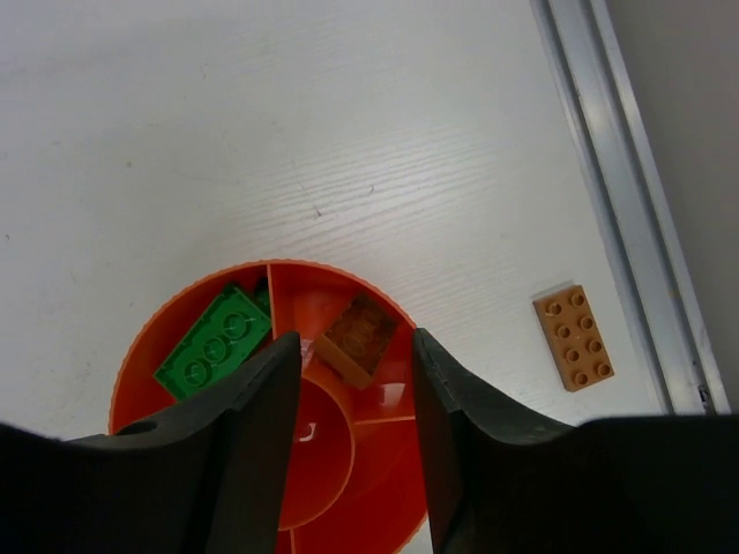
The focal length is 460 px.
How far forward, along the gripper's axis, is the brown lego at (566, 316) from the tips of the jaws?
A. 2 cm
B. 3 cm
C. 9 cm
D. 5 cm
C. 9 cm
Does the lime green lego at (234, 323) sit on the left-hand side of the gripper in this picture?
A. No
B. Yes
B. Yes
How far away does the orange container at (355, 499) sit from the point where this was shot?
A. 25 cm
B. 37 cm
A. 25 cm
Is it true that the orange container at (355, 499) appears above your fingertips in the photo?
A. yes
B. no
B. no
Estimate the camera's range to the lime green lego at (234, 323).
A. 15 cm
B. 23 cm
B. 23 cm
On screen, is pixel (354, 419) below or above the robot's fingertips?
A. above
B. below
B. below
